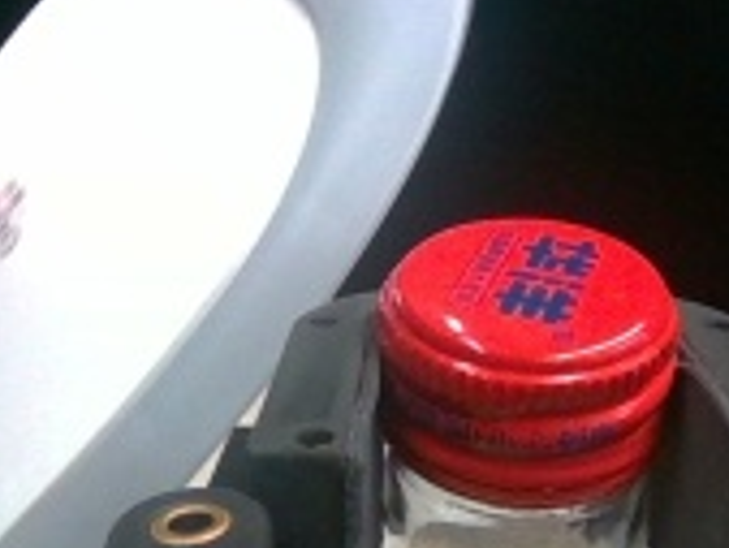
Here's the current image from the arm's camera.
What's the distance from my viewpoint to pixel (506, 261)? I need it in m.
About 0.101 m
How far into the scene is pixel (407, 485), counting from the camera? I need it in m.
About 0.095 m
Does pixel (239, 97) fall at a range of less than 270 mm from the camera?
Yes
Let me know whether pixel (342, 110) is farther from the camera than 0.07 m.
Yes
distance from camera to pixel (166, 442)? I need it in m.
About 0.150 m
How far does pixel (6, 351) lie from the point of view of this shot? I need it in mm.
About 185 mm
